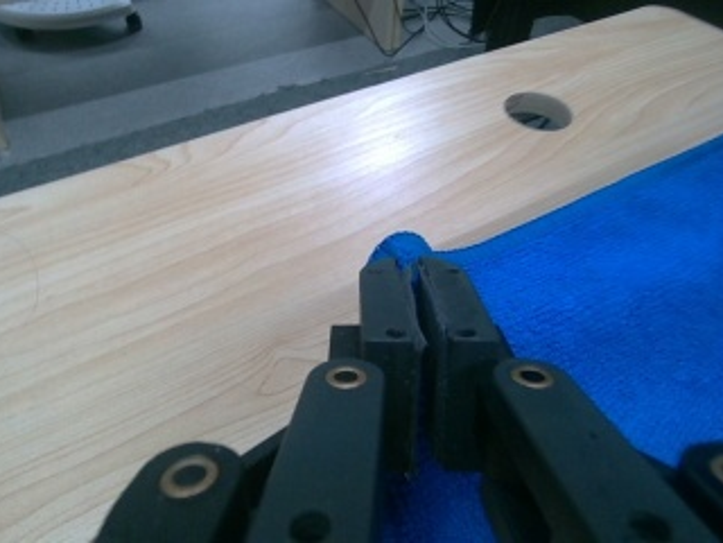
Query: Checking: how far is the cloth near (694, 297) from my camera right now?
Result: 183 millimetres
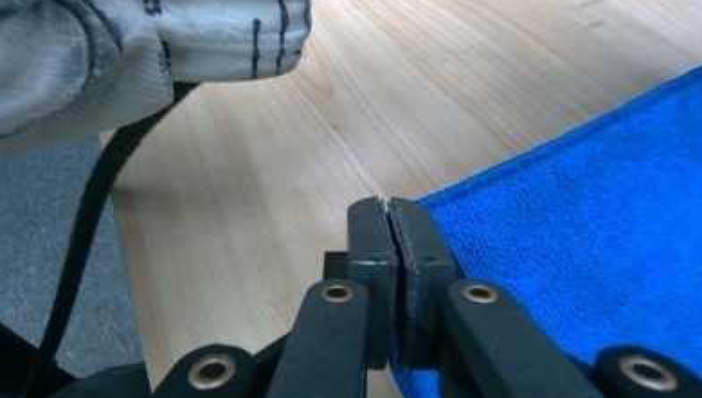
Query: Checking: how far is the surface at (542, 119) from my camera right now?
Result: 205 millimetres
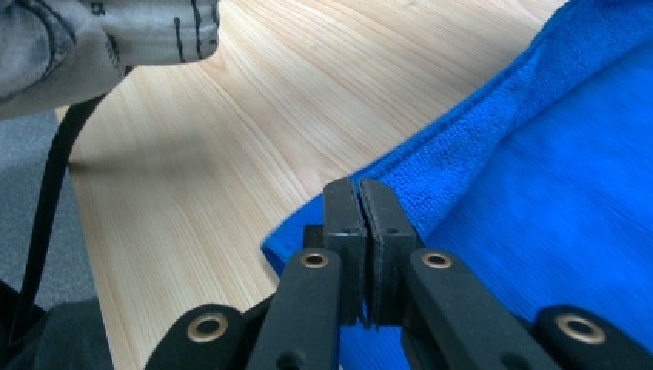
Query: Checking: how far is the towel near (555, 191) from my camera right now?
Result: 168 millimetres
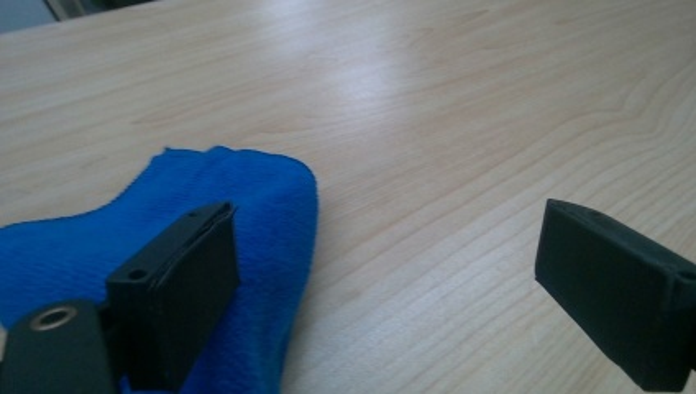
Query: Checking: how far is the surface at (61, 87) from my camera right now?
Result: 260 millimetres
